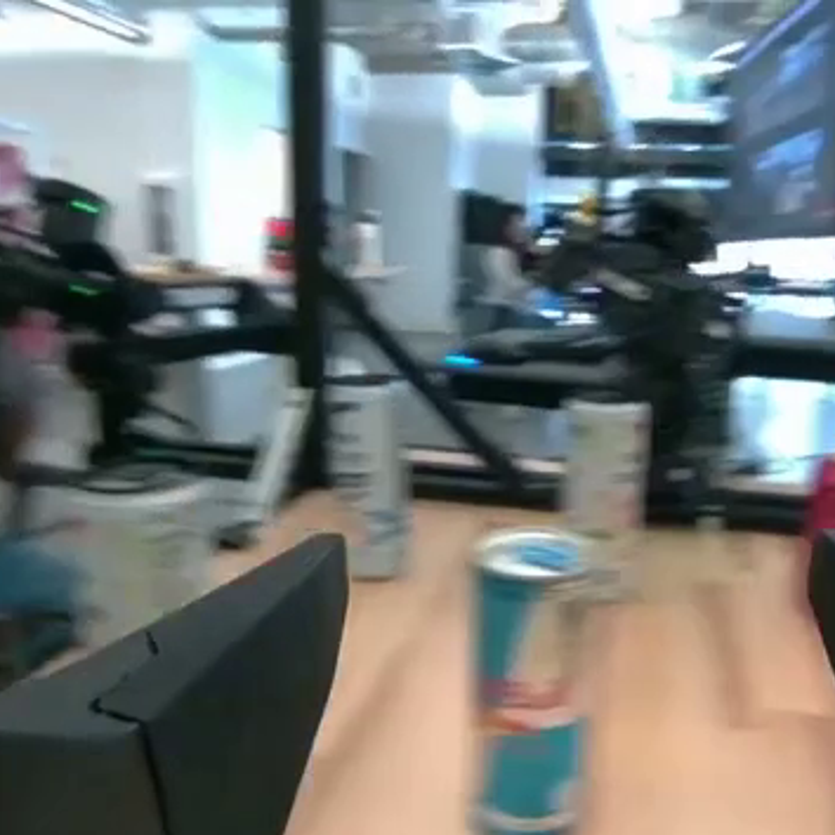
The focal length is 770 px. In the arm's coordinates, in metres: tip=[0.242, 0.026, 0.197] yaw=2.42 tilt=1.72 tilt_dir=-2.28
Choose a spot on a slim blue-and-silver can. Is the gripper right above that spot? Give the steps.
Slim blue-and-silver can: pixel (527, 685)
Where the gripper would land: below the picture
Offset right in the picture ≈ 0.003 m
Offset up in the picture ≈ 0.185 m
Picture right, in the arm's axes = (cos(yaw), sin(yaw)) = (cos(2.42), sin(2.42)) = (-0.751, 0.661)
Picture up, in the arm's axes = (-sin(yaw), cos(yaw)) = (-0.661, -0.751)
Move = offset right × picture right + offset up × picture up = 0.003 × (-0.751, 0.661) + 0.185 × (-0.661, -0.751) = (-0.125, -0.137) m
Goal = tip + move = (0.242, 0.026) + (-0.125, -0.137) = (0.117, -0.111) m
Length of the move = √((-0.125)² + (-0.137)²) = 0.185 m
Lined up (within 0.02 m)? 0.185 ≥ 0.02, so no
